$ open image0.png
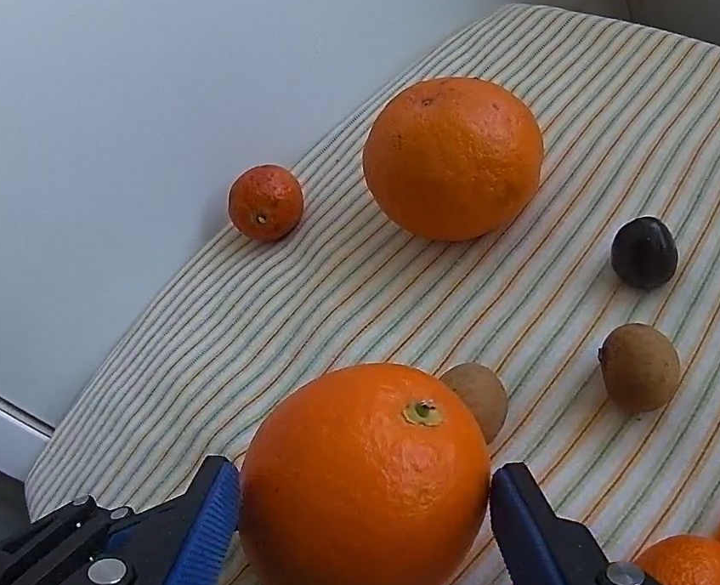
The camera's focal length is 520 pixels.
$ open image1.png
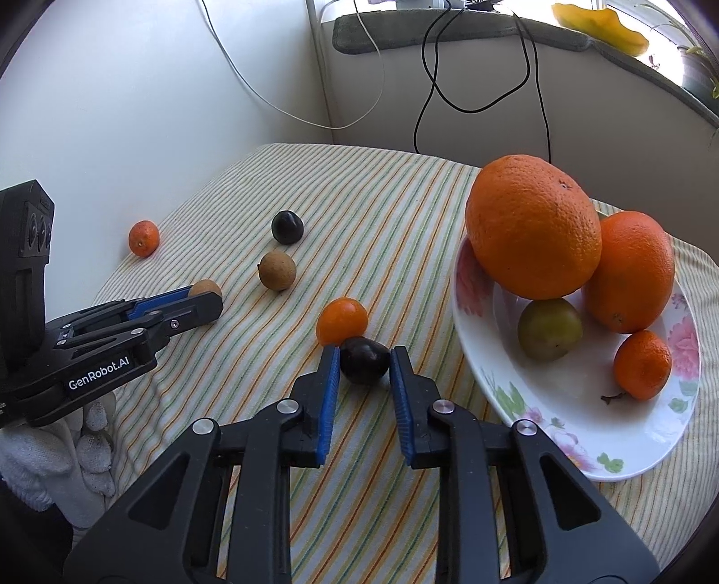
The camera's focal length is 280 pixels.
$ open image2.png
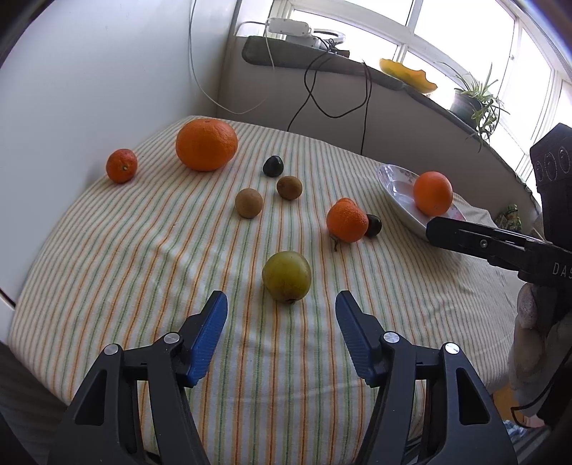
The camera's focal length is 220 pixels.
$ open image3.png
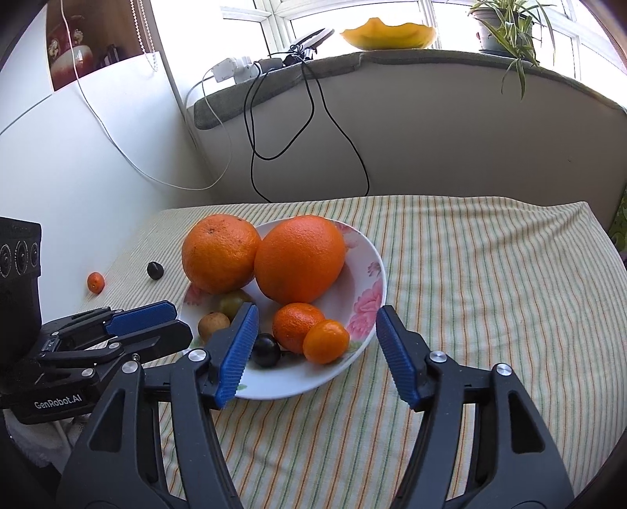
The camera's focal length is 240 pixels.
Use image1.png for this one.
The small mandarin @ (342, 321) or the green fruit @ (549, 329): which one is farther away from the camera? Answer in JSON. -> {"result": "small mandarin"}
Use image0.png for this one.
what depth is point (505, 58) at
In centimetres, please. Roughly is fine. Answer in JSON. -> {"result_cm": 26}
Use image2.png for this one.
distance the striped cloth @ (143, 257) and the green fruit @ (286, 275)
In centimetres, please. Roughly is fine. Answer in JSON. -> {"result_cm": 10}
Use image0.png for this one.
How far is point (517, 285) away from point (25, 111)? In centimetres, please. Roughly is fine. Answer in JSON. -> {"result_cm": 22}
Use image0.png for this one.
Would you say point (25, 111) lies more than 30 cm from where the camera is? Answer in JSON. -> {"result": false}
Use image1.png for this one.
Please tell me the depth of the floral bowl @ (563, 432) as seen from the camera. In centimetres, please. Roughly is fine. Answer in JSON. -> {"result_cm": 8}
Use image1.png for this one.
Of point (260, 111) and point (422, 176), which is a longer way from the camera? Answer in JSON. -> {"result": "point (260, 111)"}
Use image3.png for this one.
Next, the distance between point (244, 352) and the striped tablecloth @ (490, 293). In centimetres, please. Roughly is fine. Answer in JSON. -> {"result_cm": 18}
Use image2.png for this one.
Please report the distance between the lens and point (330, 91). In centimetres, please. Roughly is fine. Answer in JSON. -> {"result_cm": 44}
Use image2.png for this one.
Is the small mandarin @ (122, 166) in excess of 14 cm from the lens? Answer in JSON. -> {"result": true}
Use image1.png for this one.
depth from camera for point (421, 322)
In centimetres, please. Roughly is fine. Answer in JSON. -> {"result_cm": 14}
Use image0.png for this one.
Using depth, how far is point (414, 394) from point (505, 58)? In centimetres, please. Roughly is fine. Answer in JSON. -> {"result_cm": 23}
